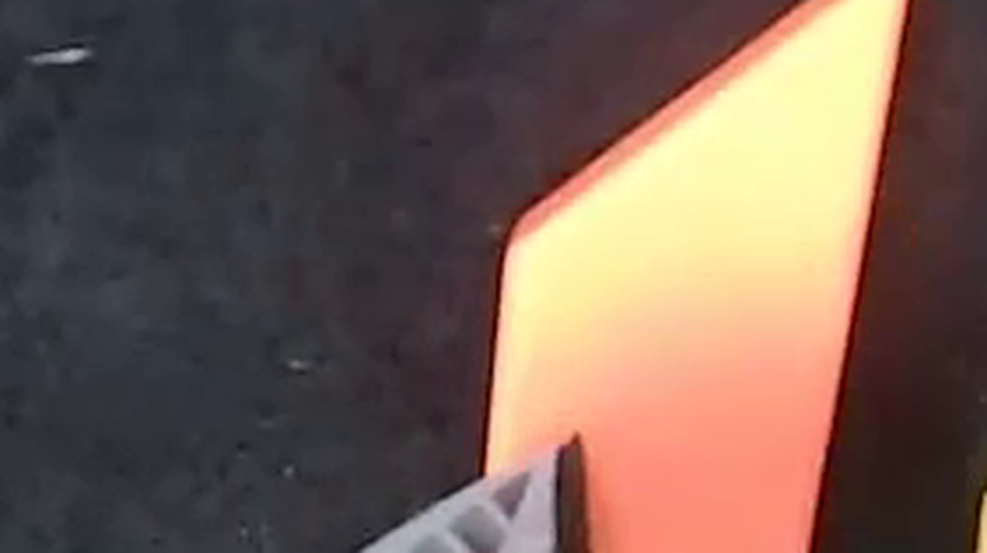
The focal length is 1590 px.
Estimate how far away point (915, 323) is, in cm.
12.1
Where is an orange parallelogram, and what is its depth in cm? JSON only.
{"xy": [680, 285], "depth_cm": 11.7}
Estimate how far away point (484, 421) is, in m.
0.12
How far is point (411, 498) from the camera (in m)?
0.12
